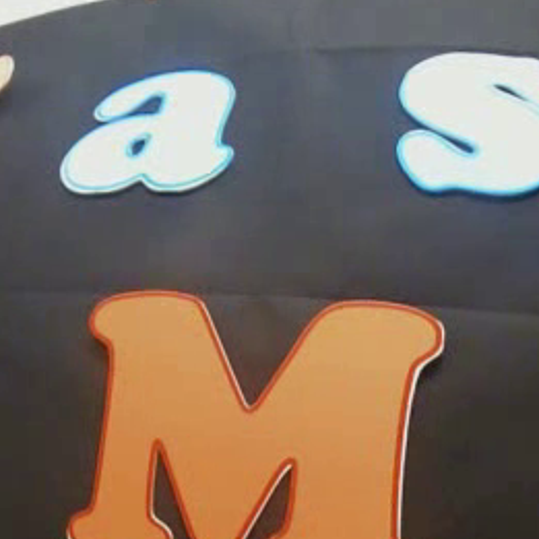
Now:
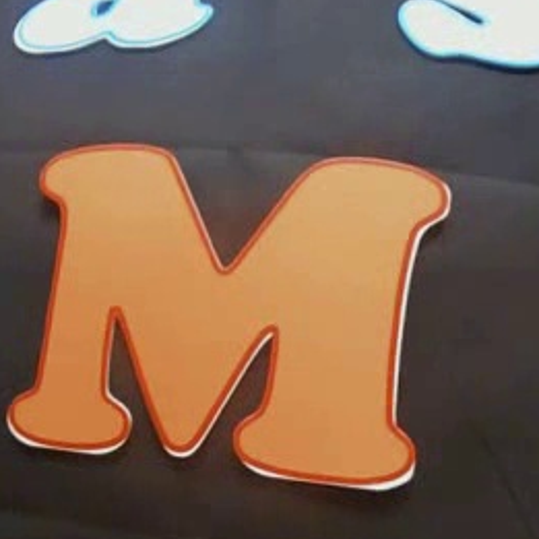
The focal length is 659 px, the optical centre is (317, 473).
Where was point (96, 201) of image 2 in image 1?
[138, 345]
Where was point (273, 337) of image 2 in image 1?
[292, 468]
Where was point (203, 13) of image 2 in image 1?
[224, 155]
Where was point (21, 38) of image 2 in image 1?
[67, 176]
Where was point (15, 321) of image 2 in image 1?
[72, 448]
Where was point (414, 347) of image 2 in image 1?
[416, 472]
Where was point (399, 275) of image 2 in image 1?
[400, 410]
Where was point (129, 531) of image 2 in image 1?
out of view
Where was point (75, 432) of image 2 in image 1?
out of view
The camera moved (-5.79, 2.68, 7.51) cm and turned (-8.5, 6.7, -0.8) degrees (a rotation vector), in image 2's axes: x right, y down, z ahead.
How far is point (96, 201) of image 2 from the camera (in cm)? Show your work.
In image 1: (138, 345)
Lens distortion: too large to triangulate
Depth ≈ 51.9 cm
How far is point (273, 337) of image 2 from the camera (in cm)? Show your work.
In image 1: (292, 468)
Lens distortion: too large to triangulate
Depth ≈ 52.4 cm
